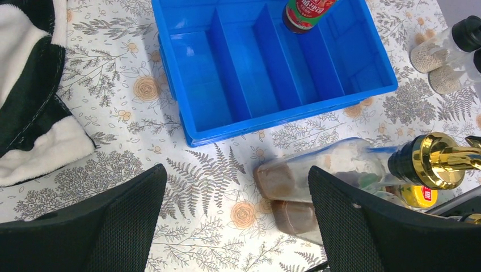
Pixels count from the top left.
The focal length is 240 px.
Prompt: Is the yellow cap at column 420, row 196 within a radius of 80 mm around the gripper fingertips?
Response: No.

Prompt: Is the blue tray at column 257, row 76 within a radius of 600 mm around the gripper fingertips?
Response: Yes.

